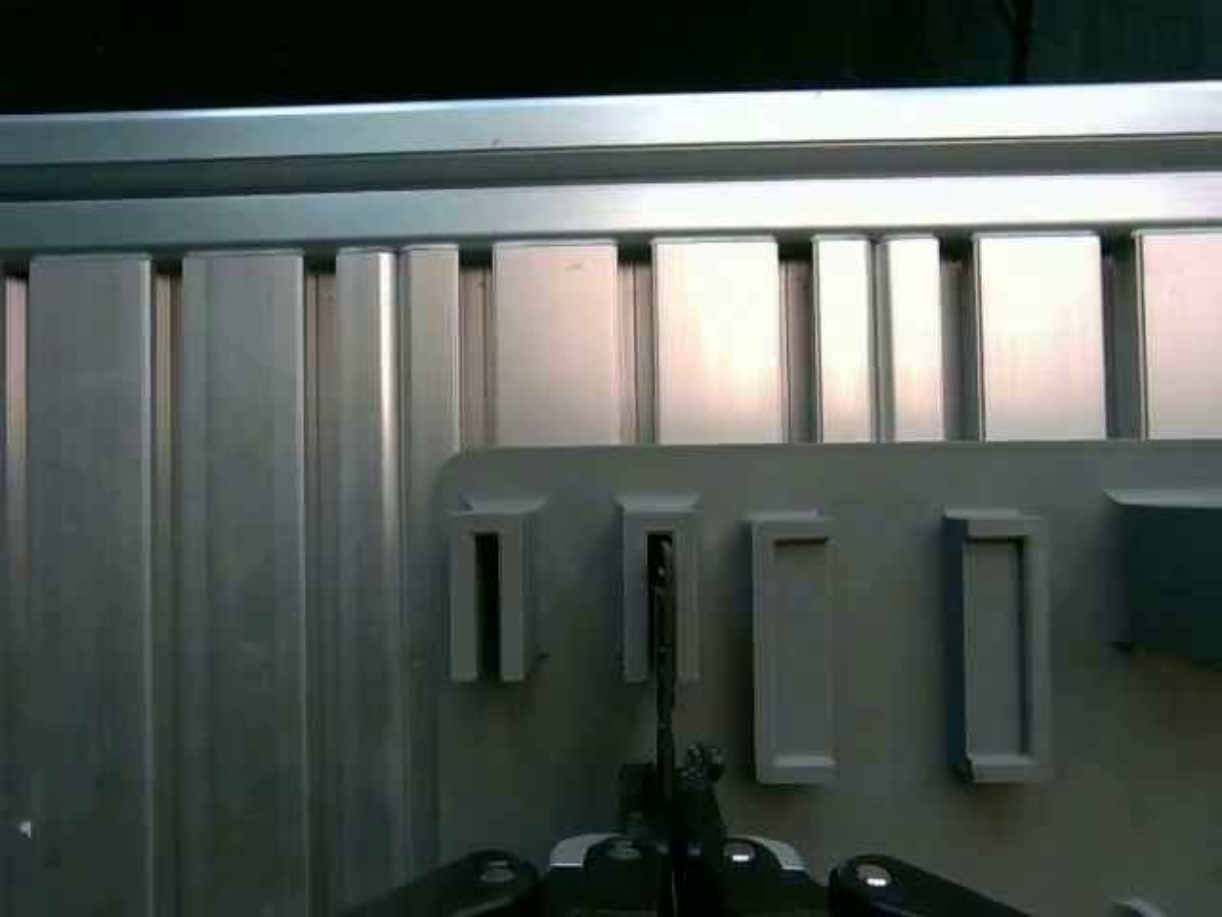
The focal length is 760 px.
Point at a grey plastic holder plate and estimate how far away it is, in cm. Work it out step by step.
Position in the image: (909, 610)
Endpoints: (829, 446), (829, 868)
Span in the image = 868 - 446 = 422 px
Real span ≈ 10.0 cm
Distance = focal length × real span / span in the image = 760 × 10.0 / 422 = 18.0 cm
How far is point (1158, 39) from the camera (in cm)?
102.3
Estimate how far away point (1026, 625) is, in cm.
16.7
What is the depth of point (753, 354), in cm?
18.7
